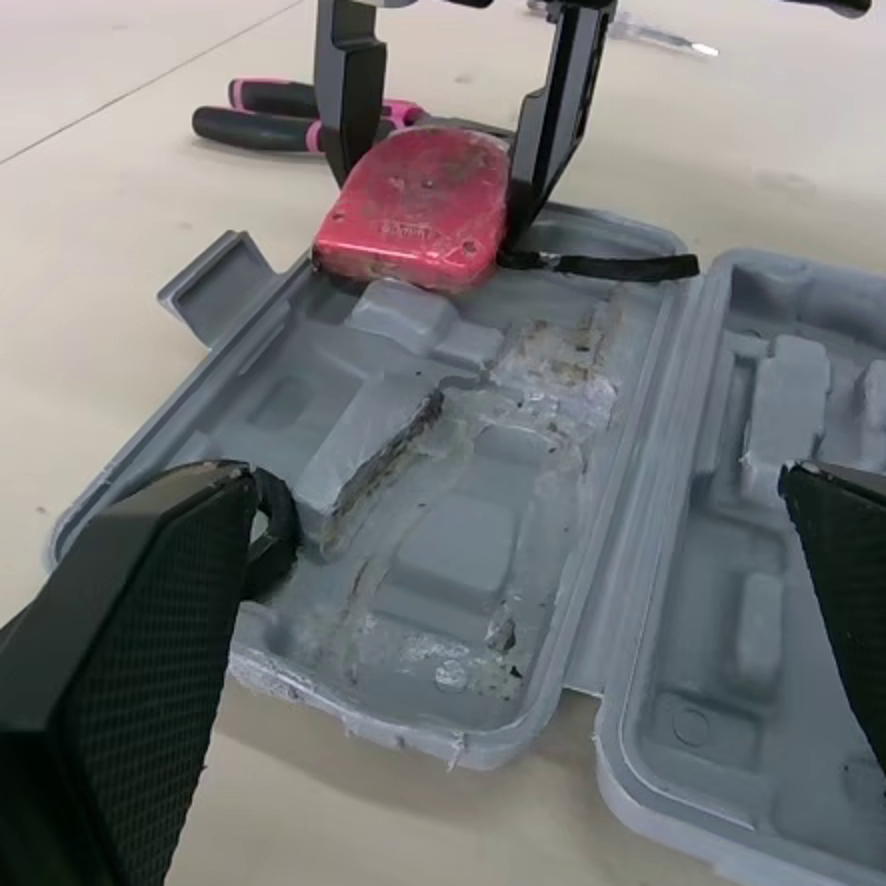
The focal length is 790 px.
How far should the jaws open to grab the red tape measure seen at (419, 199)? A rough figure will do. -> 6 centimeters
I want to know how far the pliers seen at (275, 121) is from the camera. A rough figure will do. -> 36 centimeters
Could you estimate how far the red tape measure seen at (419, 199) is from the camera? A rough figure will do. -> 26 centimeters
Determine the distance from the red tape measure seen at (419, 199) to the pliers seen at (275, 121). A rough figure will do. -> 14 centimeters
